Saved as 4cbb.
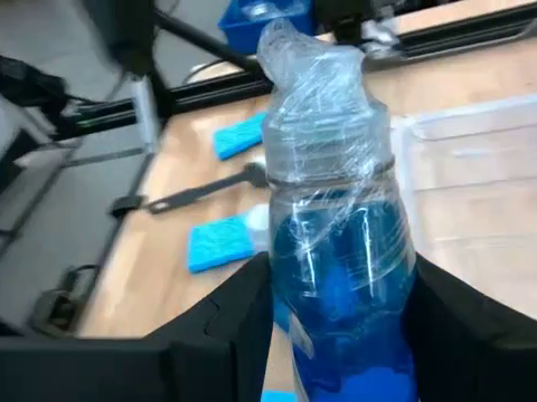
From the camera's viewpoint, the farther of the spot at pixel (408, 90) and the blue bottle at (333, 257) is the spot at pixel (408, 90).
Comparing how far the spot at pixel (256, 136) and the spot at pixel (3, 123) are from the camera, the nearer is the spot at pixel (256, 136).
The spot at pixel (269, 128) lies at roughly 82mm from the camera.
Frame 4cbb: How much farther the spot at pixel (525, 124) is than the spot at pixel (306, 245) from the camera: 187mm.
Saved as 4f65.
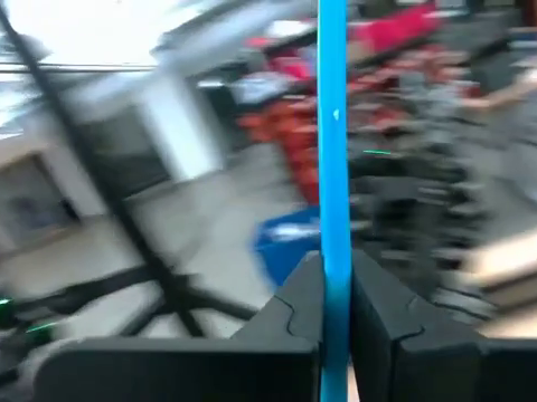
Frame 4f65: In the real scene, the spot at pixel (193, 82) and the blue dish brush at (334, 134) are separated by 5131mm, point to point.
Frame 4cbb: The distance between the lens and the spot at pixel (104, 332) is 439mm.
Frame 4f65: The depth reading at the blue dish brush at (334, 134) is 85mm.
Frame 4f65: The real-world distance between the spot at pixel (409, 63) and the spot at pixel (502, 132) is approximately 889mm.
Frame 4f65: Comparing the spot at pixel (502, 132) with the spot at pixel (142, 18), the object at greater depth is the spot at pixel (142, 18).
